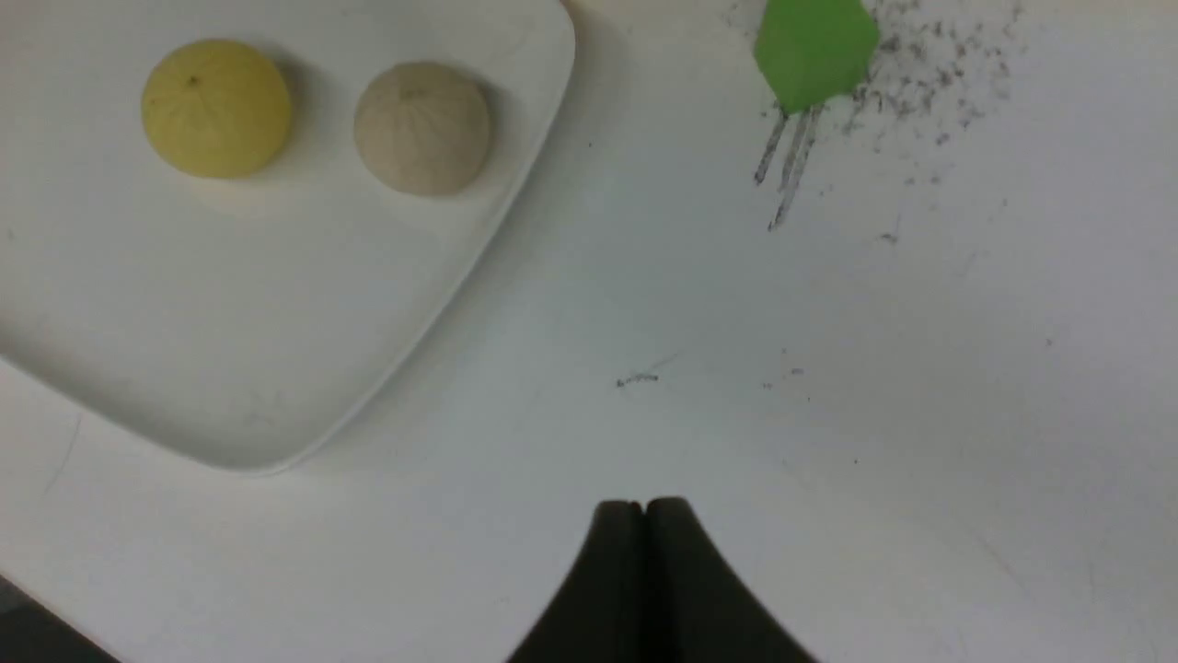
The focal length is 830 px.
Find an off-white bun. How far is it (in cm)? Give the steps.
Location: (423, 116)
Opposite edges: (354, 128), (490, 128)
Span in the image = 490 - 354 = 136 px
Actual span ≈ 5.1 cm
Depth = focal length · actual span / span in the image = 830 · 5.1 / 136 = 31.1 cm
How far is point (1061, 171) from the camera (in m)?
0.359
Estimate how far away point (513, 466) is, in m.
0.314
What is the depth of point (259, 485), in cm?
30.8
